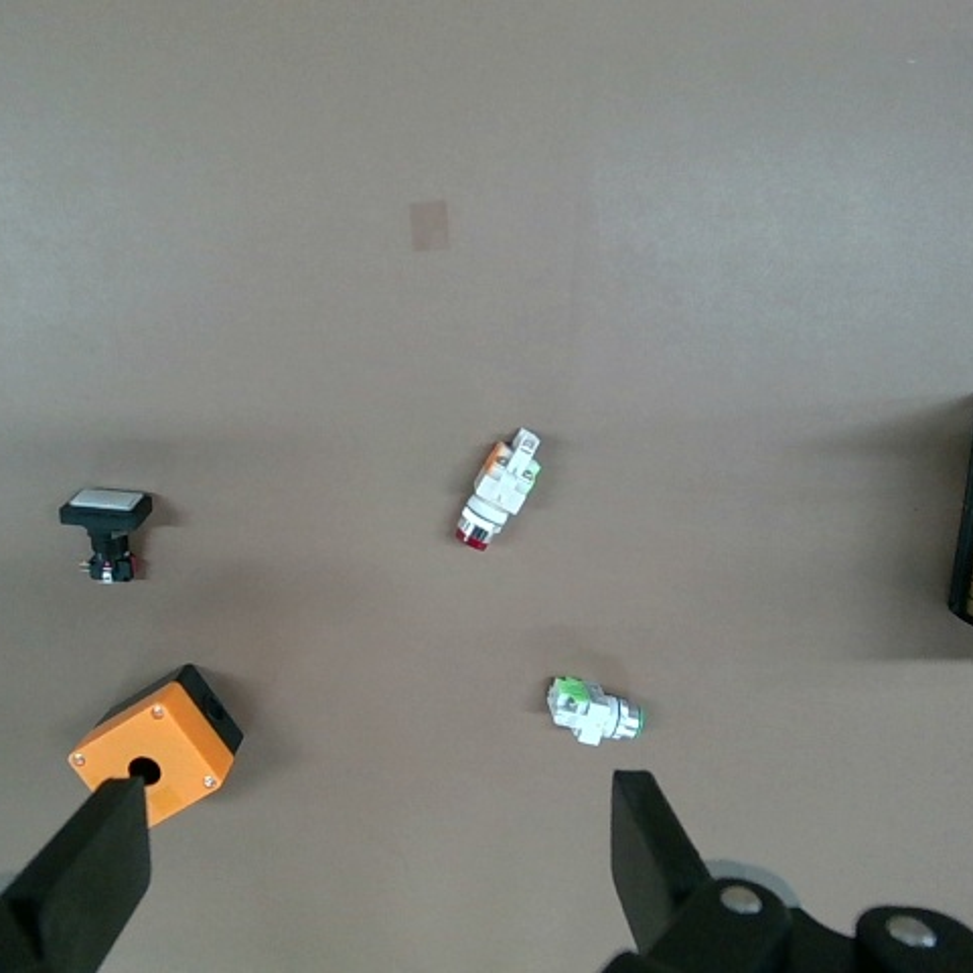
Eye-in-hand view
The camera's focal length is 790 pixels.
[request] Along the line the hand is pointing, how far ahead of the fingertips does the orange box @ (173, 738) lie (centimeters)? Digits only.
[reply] 33.0
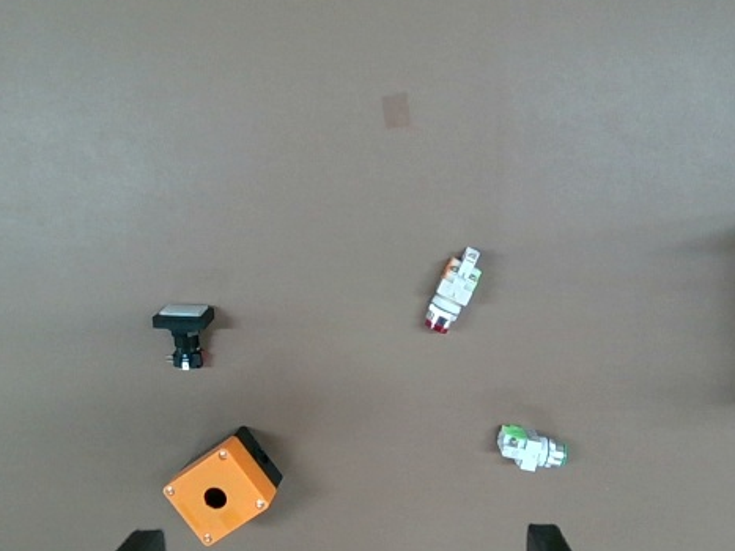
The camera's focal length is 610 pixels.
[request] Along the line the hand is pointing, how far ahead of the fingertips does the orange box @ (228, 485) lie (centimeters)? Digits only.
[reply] 38.9
